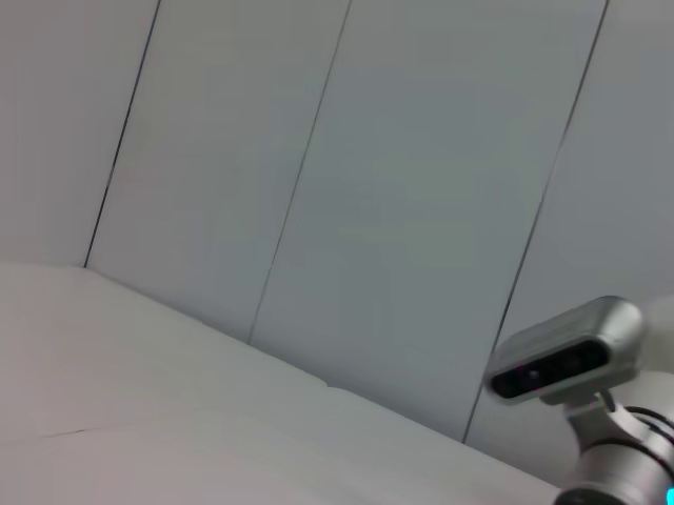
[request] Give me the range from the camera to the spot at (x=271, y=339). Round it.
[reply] 109 centimeters
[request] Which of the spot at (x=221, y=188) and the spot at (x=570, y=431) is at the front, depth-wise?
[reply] The spot at (x=570, y=431)
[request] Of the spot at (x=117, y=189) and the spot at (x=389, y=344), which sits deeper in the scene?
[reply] The spot at (x=117, y=189)
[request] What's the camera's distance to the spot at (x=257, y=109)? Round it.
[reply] 114 centimeters
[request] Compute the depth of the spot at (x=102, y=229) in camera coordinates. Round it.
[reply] 126 centimeters
